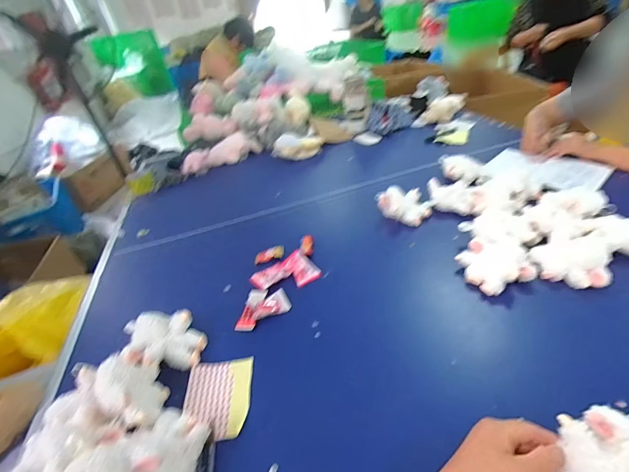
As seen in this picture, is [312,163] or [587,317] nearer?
[587,317]

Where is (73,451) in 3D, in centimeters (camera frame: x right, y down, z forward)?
(-26.1, 23.3, 36.4)

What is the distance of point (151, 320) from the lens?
23.07 inches

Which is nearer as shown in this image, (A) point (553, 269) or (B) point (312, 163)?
(A) point (553, 269)

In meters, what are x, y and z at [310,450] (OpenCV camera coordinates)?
(-0.005, 0.279, 0.437)

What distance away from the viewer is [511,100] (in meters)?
1.905

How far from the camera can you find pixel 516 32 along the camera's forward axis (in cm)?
202.3

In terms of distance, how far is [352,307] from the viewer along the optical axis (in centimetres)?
62.8

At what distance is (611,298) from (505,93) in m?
1.746

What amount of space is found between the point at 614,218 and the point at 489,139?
54.0cm

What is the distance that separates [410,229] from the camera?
2.551ft

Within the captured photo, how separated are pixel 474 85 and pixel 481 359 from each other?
6.320 ft

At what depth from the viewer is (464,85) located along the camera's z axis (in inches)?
77.74

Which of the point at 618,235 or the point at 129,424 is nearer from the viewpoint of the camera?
the point at 129,424

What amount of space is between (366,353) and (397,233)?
320mm

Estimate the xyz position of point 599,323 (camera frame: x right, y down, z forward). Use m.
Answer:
(0.439, 0.134, 0.516)

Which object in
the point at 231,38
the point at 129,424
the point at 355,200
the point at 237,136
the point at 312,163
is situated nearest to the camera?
the point at 129,424

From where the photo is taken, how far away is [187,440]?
1.387 feet

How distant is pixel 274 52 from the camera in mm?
1495

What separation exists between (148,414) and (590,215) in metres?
0.867

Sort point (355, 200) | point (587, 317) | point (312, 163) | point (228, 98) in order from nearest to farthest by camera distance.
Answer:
point (587, 317), point (355, 200), point (312, 163), point (228, 98)

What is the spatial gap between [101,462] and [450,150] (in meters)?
1.137

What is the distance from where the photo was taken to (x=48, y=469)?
37.3 cm
